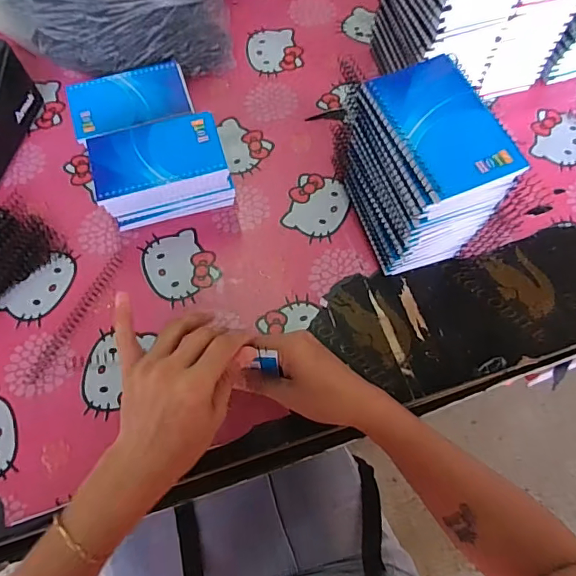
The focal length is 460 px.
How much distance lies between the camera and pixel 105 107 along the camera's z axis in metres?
0.542

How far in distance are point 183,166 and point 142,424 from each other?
0.260 m

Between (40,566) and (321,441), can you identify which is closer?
(40,566)

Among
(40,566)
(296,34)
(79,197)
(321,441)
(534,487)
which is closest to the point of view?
(40,566)

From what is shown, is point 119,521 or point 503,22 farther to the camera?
point 503,22

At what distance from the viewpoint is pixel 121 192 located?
463mm

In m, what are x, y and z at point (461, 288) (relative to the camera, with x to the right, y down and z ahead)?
(0.191, 0.001, 0.510)

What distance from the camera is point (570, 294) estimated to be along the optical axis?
511 mm

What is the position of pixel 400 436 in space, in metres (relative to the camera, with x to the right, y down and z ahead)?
(0.098, 0.129, 0.401)

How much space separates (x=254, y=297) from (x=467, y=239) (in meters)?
0.237

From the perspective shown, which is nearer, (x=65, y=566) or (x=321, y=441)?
(x=65, y=566)

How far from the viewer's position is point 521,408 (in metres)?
1.383

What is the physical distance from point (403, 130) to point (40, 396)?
1.395ft

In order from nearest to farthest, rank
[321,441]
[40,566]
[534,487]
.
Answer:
1. [40,566]
2. [321,441]
3. [534,487]

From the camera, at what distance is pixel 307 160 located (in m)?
0.571

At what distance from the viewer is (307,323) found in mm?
490

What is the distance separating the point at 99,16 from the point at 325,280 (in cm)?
39.5

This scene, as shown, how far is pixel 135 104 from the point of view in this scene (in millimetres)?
545

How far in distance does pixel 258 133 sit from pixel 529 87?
1.193 feet

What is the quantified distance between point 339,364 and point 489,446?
1129 mm

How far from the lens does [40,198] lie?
54.5 cm

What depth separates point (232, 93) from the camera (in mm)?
607

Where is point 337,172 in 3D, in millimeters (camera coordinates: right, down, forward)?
(59, -139, 557)
